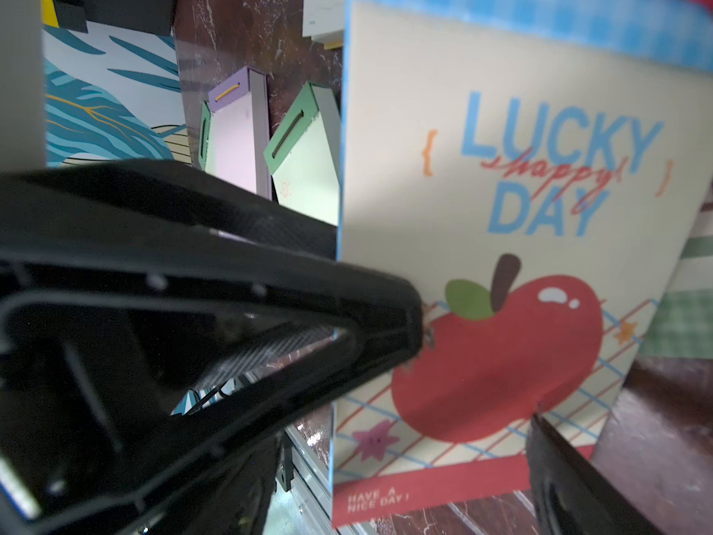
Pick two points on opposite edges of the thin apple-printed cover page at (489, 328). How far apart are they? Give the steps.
True span ~ 12.4 cm
Edges: (453, 501), (549, 41)
Span in the image = sqrt((549 - 453)**2 + (501 - 41)**2) = 470 px
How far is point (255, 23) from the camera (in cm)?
27.3
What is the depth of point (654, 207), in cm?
7.8
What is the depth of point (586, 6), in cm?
5.9
